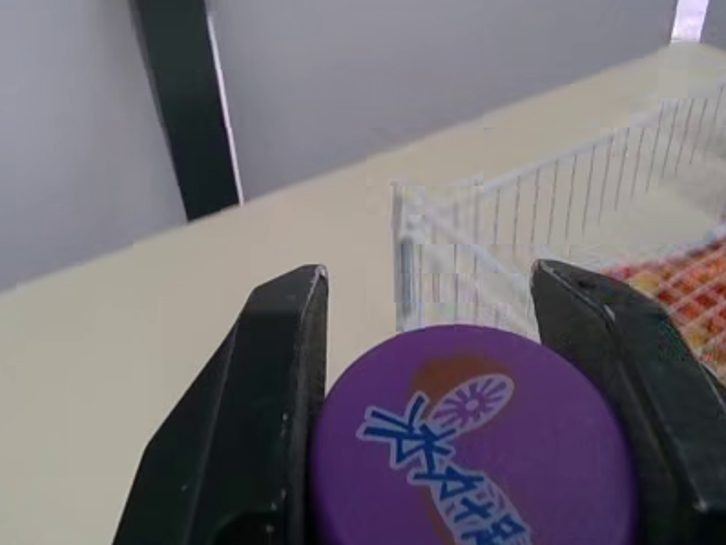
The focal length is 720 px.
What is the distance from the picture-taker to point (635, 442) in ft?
0.220

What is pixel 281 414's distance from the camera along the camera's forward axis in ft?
0.215

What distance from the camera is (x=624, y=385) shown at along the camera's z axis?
0.070 meters

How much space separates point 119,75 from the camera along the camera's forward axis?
2.321 feet

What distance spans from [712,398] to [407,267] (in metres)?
0.250

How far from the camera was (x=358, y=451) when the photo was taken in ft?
0.225

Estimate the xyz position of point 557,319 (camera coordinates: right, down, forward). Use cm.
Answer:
(2.4, 0.6, 9.0)

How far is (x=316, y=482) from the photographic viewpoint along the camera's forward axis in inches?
2.65

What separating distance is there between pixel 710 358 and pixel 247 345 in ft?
1.281

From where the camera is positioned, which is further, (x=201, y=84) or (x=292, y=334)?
(x=201, y=84)

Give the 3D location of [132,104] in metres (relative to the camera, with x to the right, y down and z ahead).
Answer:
(-0.237, -0.172, 0.731)

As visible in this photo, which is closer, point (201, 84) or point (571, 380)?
point (571, 380)

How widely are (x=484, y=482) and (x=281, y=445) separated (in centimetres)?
1.9

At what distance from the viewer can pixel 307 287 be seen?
0.288 ft

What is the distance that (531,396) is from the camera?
0.072 metres

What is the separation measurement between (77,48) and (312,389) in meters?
0.689

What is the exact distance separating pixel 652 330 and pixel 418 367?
2.4 cm

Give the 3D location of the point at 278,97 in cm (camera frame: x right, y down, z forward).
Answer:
(-9.7, -20.1, 81.9)

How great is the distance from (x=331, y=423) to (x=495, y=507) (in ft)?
0.057

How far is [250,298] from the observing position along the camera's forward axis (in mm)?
86
